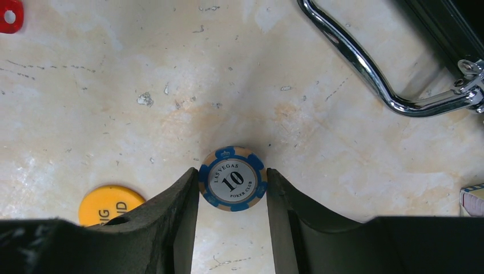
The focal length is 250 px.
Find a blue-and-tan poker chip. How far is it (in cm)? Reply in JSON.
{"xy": [232, 174], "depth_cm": 13.9}
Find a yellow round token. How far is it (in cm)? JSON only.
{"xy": [111, 200], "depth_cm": 16.3}
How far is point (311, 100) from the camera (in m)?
0.15
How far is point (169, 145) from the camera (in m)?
0.16
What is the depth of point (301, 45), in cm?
14.2
